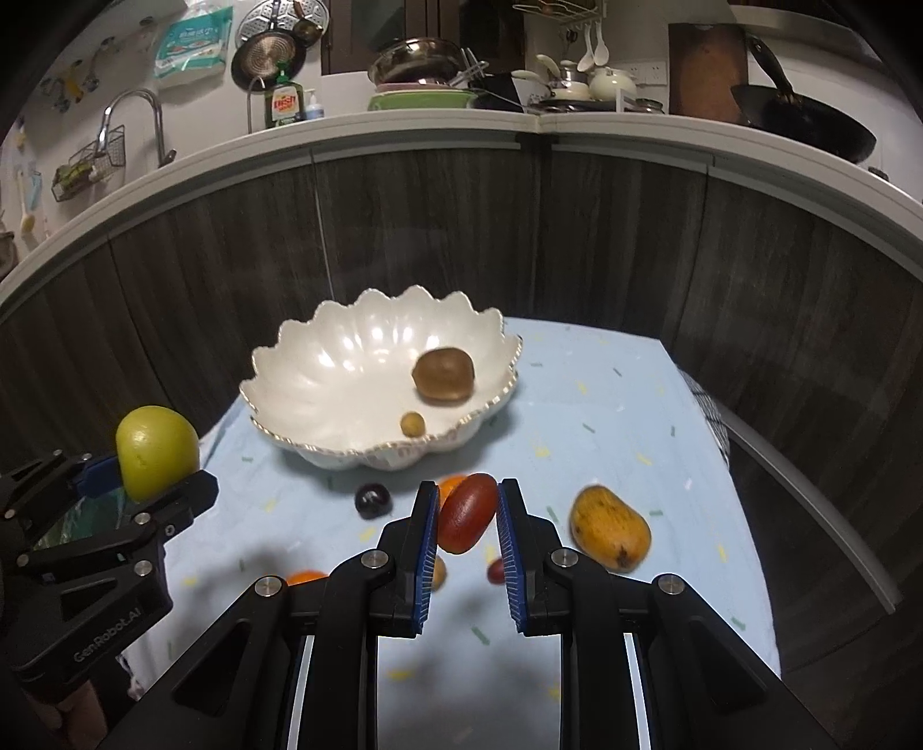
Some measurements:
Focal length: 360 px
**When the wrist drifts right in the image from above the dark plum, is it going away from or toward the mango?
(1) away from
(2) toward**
2

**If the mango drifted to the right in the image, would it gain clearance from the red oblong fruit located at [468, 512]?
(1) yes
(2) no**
1

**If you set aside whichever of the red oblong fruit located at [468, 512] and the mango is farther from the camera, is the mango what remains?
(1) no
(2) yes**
1

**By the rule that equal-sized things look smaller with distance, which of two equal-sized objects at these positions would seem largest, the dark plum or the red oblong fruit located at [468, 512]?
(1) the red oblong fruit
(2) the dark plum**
1

